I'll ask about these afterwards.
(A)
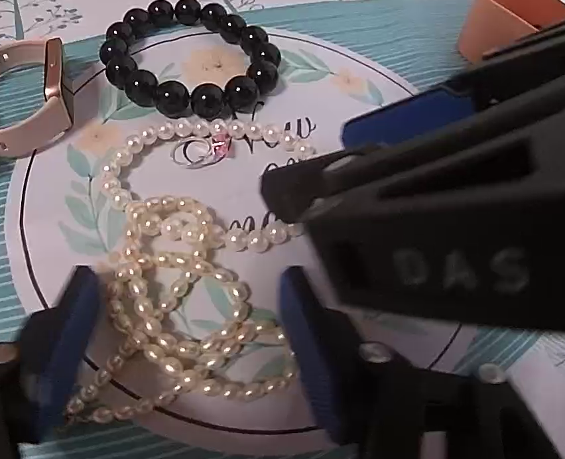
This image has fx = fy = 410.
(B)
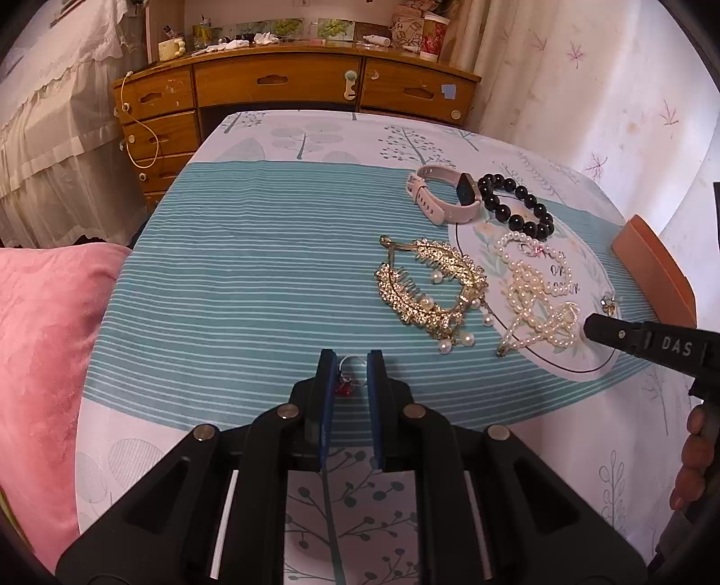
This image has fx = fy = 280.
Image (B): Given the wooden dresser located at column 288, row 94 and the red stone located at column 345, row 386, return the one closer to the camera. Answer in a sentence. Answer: Of the wooden dresser located at column 288, row 94 and the red stone located at column 345, row 386, the one in front from the camera's view is the red stone.
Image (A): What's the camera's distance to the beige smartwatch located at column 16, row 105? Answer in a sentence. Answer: The distance from the camera to the beige smartwatch located at column 16, row 105 is 15.4 cm.
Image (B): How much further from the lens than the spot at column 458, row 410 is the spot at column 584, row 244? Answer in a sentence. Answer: With the spot at column 458, row 410 set to zero depth, the spot at column 584, row 244 sits at 12.2 cm.
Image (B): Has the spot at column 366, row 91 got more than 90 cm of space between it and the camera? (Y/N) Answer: N
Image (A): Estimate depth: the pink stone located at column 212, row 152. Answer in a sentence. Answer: The pink stone located at column 212, row 152 has a depth from the camera of 16.4 cm.
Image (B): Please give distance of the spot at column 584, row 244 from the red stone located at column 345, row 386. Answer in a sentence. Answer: Measured point to point, the spot at column 584, row 244 and the red stone located at column 345, row 386 are 33.1 cm apart.
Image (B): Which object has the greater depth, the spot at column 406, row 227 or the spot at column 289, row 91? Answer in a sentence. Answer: Between the spot at column 406, row 227 and the spot at column 289, row 91, the object deeper in the scene is the spot at column 289, row 91.
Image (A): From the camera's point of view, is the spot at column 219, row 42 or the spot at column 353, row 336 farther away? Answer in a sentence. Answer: When the spot at column 353, row 336 and the spot at column 219, row 42 are compared by camera distance, the farther is the spot at column 219, row 42.
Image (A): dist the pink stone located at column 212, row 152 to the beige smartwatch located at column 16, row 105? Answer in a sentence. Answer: Taking depth into account, the pink stone located at column 212, row 152 and the beige smartwatch located at column 16, row 105 are 9.7 cm apart.
